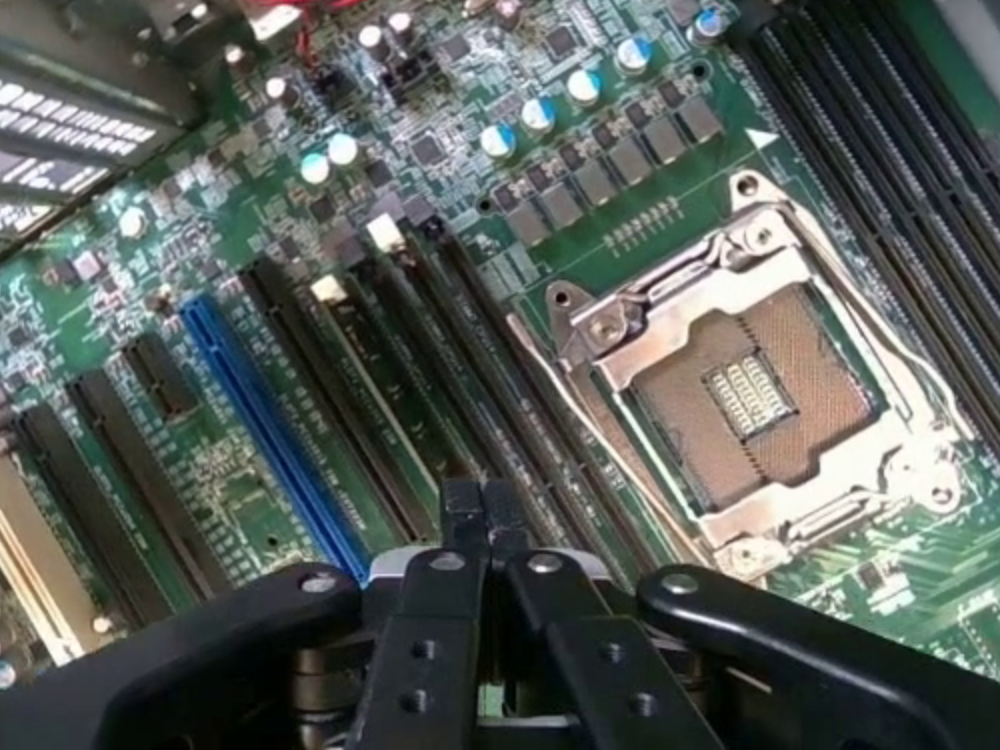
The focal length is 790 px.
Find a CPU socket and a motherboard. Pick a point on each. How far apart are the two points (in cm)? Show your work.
CPU socket: pixel (765, 395), depth ≈ 20.7 cm
Motherboard: pixel (627, 239), depth ≈ 21.1 cm
Gap in the image plane ≈ 5.4 cm
Depth gap = 21.1 - 20.7 = 0.4 cm
Total distance = sqrt(gap in the image plane^2 + depth gap^2) = sqrt(5.4^2 + 0.4^2) = 5.4 cm
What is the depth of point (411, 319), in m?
0.215
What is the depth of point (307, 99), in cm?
22.1
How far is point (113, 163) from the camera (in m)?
0.215
